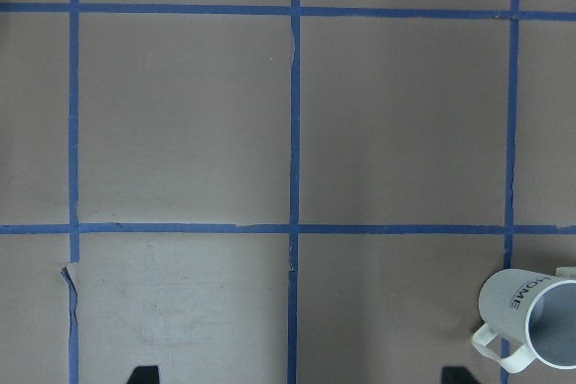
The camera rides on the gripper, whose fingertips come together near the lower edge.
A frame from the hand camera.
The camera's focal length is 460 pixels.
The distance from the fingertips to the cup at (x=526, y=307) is 14 in.
